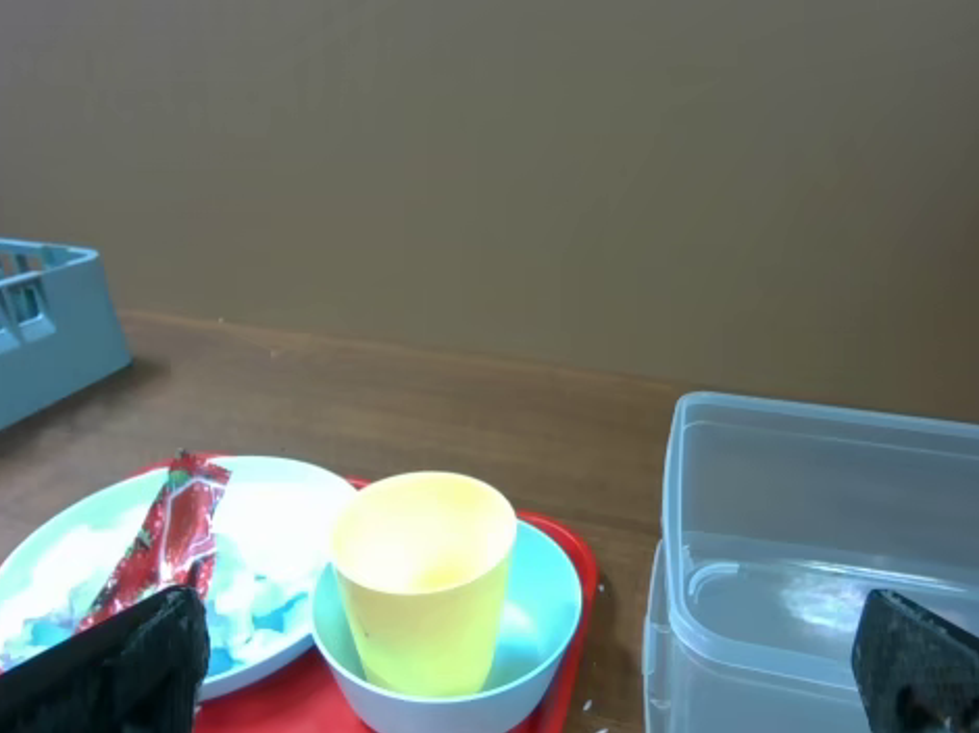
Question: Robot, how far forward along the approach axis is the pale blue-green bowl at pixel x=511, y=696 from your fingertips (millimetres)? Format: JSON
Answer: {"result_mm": 117}

